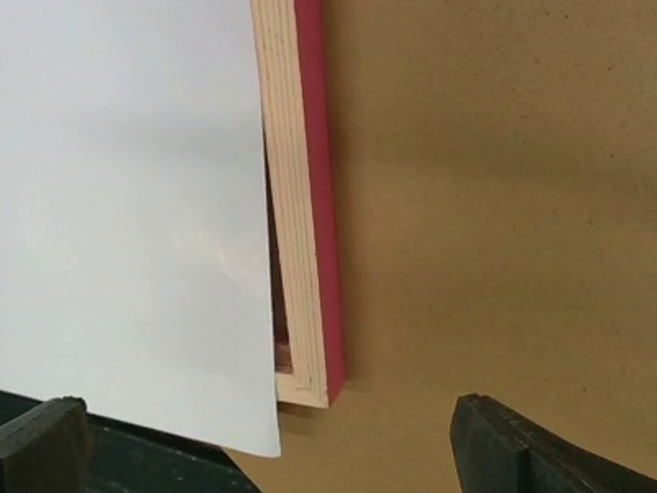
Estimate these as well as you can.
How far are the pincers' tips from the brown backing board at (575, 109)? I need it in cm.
12.8 centimetres

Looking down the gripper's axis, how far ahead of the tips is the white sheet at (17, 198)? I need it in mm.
154 millimetres

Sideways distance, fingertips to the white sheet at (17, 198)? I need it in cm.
left: 12.1 centimetres

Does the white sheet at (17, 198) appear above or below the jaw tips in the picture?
above

